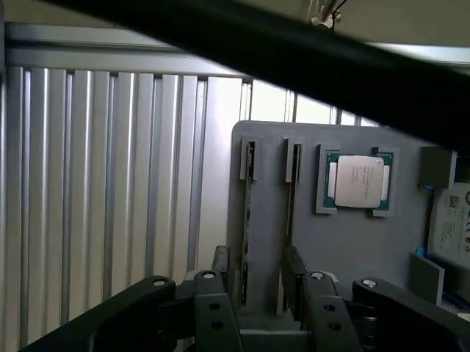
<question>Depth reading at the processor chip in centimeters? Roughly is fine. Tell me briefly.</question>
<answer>It's 23 cm away.</answer>
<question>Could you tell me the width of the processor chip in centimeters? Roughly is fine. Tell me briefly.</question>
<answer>Probably around 4 cm.</answer>
